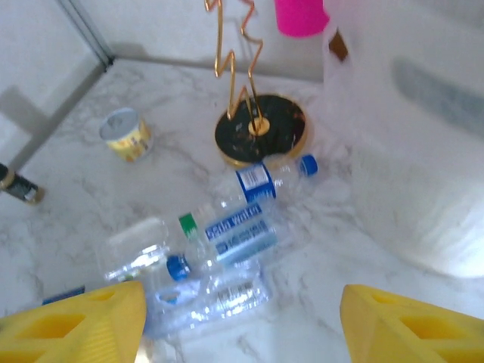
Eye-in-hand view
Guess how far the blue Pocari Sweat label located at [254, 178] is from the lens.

The blue Pocari Sweat label located at [254, 178] sits about 15.7 inches away.

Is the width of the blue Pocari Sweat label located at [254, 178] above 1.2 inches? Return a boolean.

true

